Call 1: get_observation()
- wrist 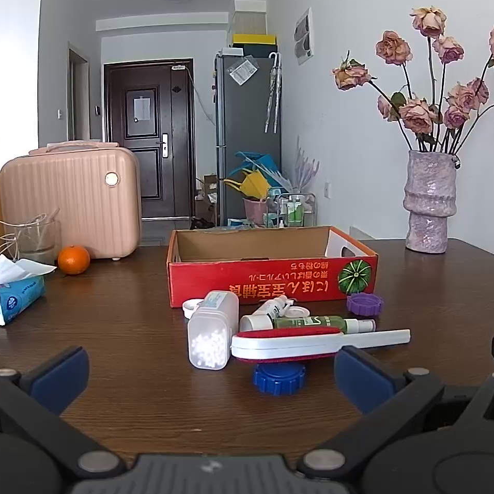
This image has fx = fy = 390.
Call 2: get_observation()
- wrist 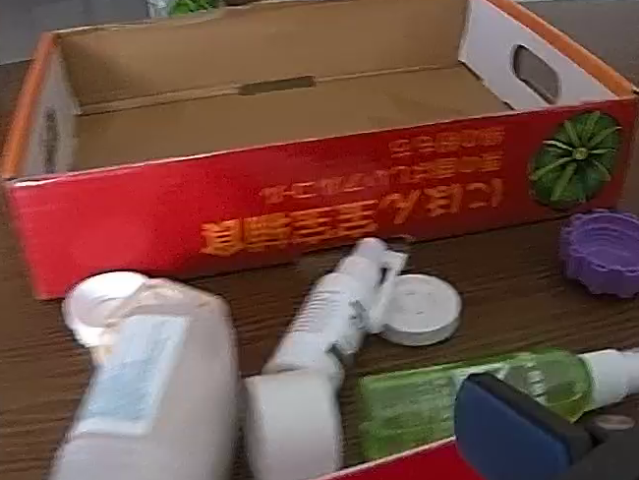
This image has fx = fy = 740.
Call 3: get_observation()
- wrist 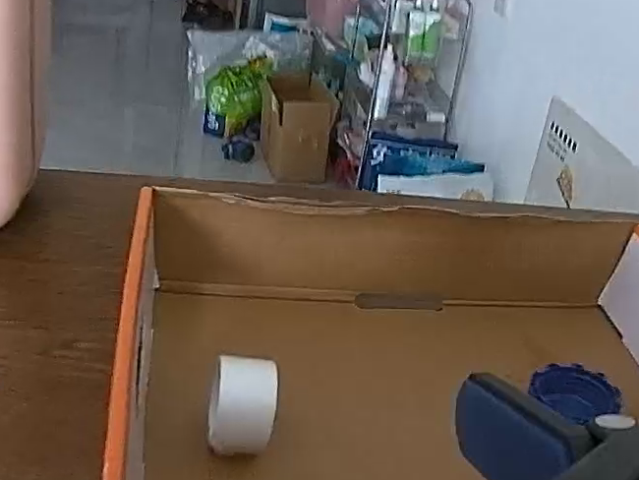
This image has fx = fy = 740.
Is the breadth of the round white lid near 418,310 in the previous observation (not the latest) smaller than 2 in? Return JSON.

{"result": true}

